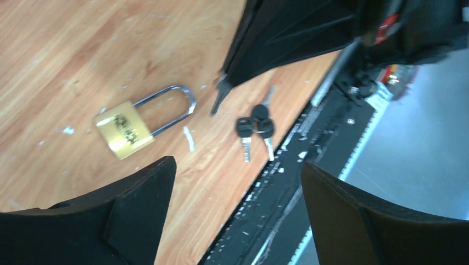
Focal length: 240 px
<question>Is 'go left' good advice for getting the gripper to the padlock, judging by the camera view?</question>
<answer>Yes</answer>
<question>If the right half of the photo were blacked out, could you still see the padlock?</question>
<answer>Yes</answer>
